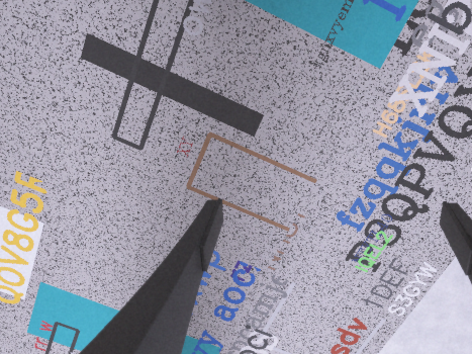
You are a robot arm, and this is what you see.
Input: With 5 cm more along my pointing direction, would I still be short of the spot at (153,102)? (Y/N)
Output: Y.
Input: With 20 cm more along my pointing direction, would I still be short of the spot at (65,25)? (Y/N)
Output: N.
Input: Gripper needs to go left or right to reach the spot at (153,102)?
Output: Left.
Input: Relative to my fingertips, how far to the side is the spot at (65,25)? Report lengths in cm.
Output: Left: 13.5 cm.
